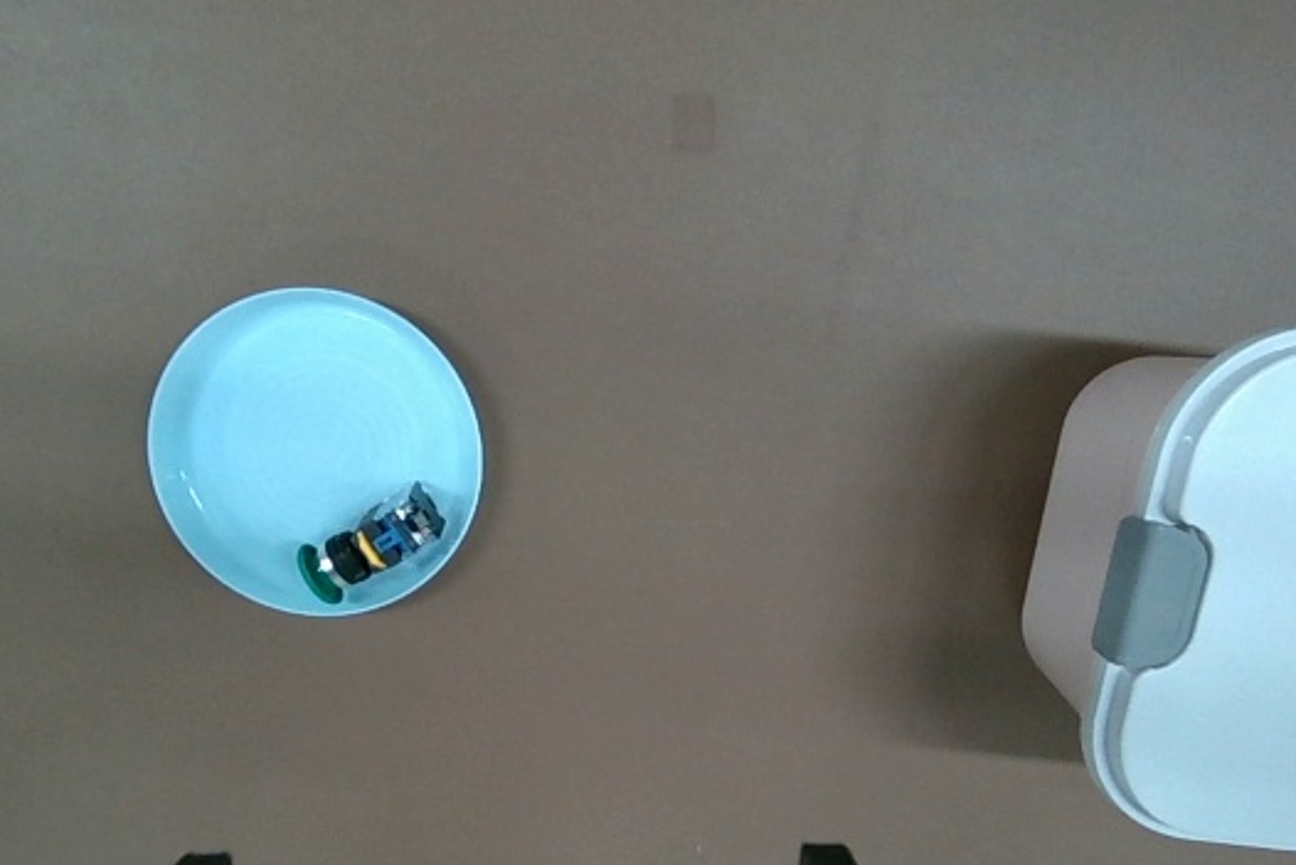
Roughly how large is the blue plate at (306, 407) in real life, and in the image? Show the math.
Physical size ≈ 18.6 cm
Opposite edges: (149, 452), (481, 452)
Size in the image = 481 − 149 = 332 px
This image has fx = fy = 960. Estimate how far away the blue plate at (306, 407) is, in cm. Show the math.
Depth = focal length × physical size / size in the image = 960 × 18.6 / 332 = 53.8 cm
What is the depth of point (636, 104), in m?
0.503
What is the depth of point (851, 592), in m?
0.569
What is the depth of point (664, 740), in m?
0.592
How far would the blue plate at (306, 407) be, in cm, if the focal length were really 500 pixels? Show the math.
Depth = focal length × physical size / size in the image = 500 × 18.6 / 332 = 28.0 cm
